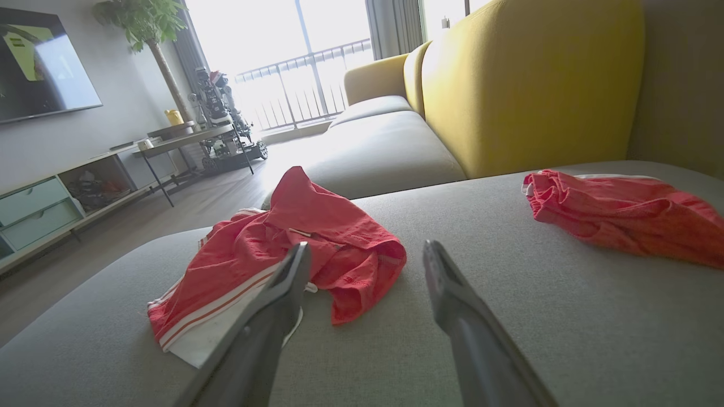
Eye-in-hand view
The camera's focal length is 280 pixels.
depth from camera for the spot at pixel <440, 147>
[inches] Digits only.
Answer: 31.7
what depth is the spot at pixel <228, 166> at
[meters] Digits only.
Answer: 2.660
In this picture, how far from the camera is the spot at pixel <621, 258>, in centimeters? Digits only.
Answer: 25.3
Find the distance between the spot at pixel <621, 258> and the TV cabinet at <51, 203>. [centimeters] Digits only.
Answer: 247.2
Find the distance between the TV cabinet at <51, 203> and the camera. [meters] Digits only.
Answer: 1.570
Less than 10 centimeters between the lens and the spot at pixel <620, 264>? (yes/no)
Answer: No.
